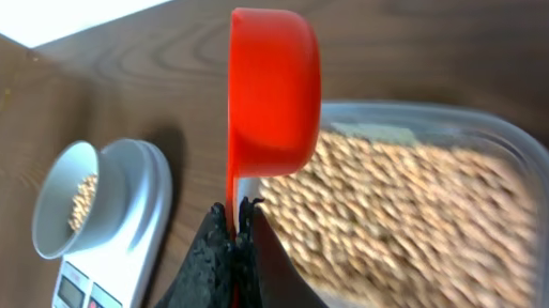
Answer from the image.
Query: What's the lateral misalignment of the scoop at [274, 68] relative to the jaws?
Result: right 1.4 centimeters
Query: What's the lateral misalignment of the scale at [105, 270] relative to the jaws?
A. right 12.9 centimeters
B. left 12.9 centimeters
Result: B
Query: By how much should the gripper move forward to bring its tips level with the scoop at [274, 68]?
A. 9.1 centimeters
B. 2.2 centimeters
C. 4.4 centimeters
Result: B
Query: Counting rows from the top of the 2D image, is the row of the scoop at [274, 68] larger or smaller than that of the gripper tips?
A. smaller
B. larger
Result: A
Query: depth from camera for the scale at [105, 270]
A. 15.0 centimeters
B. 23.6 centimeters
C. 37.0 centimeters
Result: C
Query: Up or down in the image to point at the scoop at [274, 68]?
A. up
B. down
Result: A
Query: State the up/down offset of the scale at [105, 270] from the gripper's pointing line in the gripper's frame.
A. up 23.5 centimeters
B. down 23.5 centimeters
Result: B
